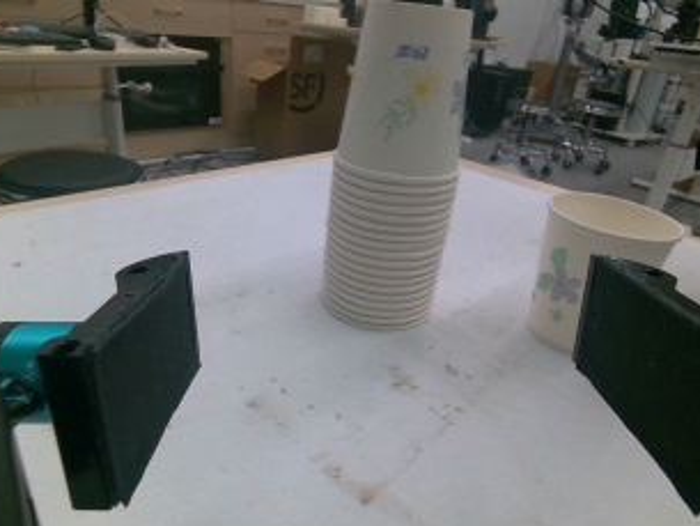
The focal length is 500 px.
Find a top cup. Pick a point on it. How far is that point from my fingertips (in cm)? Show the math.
Where the fingertips would meet: pixel (384, 308), depth ≈ 11.4 cm
Top cup: pixel (407, 90), depth ≈ 23.7 cm
Forward = object depth − fingertip depth = 23.7 − 11.4 = 12.3 cm
Right of the fingertips ≈ 2.1 cm
Down from the fingertips ≈ -9.5 cm
Total distance = √(forward² + right² + down²) = √(12.3² + 2.1² + (-9.5)²) = 15.7 cm
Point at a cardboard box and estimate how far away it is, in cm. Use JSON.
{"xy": [304, 86], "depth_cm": 256.8}
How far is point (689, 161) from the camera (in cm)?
239.5
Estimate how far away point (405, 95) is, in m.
0.24
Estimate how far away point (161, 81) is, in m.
2.57
